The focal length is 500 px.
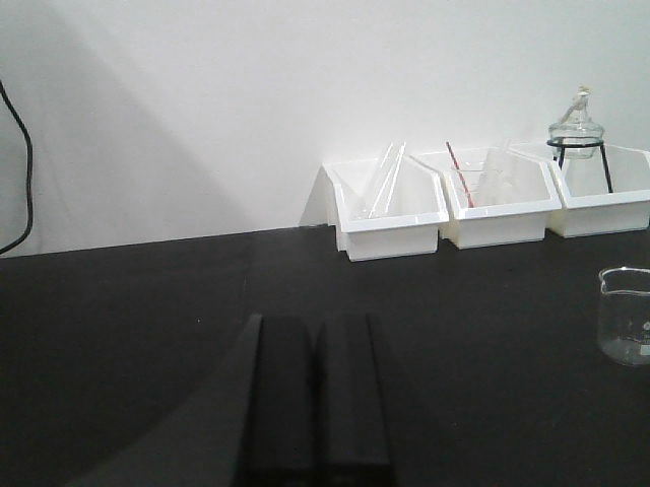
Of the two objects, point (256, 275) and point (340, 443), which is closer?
point (340, 443)

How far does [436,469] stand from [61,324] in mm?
631

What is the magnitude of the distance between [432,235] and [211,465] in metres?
0.68

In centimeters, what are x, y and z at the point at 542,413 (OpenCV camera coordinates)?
(17.5, 14.7, 38.5)

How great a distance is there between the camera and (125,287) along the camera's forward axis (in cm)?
69.8

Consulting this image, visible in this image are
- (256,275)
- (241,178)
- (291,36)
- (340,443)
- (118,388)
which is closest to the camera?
(340,443)

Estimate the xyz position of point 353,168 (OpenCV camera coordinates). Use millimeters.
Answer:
(72, -93, 889)

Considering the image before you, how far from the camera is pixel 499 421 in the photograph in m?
0.38

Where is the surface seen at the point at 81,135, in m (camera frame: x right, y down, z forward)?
(-0.384, -0.143, 0.837)

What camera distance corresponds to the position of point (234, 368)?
0.306 ft

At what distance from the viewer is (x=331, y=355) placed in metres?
0.10

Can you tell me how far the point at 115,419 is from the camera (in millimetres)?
421

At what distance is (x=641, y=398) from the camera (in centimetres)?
39.2

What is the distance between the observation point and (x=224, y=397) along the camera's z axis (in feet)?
0.27

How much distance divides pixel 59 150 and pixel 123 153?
102mm

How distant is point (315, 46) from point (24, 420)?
65.9 centimetres

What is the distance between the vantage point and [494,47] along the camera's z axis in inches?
33.72

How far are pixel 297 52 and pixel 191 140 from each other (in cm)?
23.1

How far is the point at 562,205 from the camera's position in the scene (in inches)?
27.87

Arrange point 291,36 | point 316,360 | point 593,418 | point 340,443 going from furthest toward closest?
point 291,36 → point 593,418 → point 316,360 → point 340,443

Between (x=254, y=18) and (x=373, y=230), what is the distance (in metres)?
0.40

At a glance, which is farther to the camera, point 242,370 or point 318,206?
point 318,206

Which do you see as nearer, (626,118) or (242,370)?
(242,370)
